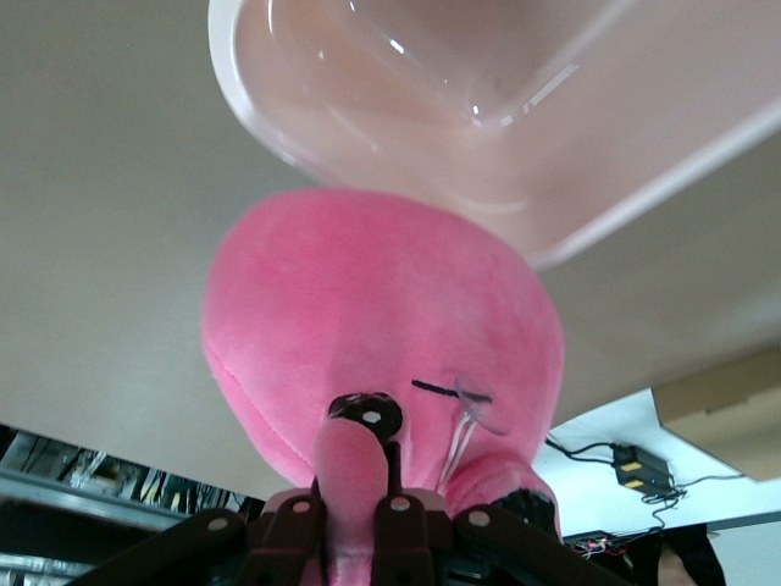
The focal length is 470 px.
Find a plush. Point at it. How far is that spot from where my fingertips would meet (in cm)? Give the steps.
Where the fingertips would meet: pixel (362, 466), depth ≈ 16.4 cm
Plush: pixel (345, 292), depth ≈ 19.2 cm
Ahead = object depth - fingertip depth = 19.2 - 16.4 = 2.8 cm
Right of the fingertips ≈ -0.8 cm
Down from the fingertips ≈ -6.1 cm
Straight-line distance = √(ahead² + right² + down²) = √(2.8² + (-0.8)² + (-6.1)²) = 6.8 cm
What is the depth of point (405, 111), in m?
0.34
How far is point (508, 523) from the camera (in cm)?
10.7
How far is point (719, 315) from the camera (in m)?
0.54
